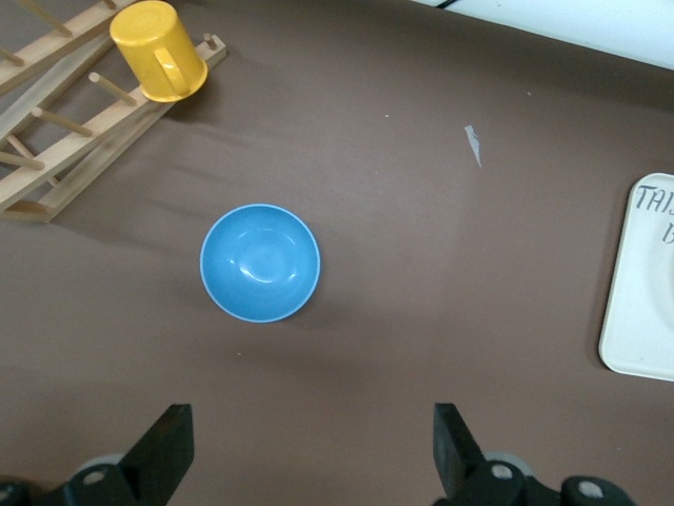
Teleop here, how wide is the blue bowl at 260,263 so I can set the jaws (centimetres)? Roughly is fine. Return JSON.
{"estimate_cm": 14}
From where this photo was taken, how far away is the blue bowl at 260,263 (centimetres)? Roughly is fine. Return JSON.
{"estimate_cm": 50}
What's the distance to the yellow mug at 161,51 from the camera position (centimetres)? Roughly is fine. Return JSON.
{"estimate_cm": 39}
